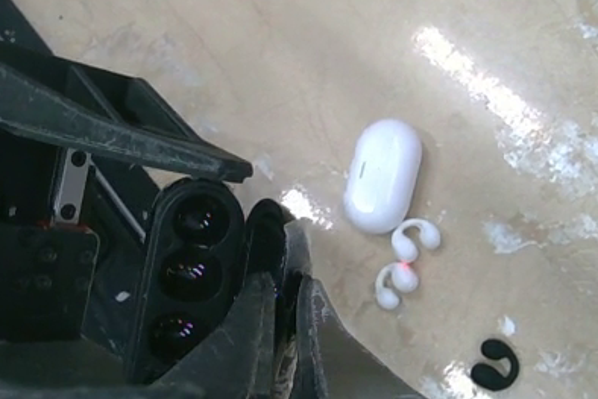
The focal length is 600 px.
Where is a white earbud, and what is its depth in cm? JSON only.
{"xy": [401, 275], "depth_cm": 33.4}
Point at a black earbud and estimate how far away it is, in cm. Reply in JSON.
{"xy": [497, 351], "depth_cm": 31.3}
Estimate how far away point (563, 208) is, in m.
0.31
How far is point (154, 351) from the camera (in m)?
0.15
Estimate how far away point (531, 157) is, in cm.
32.3
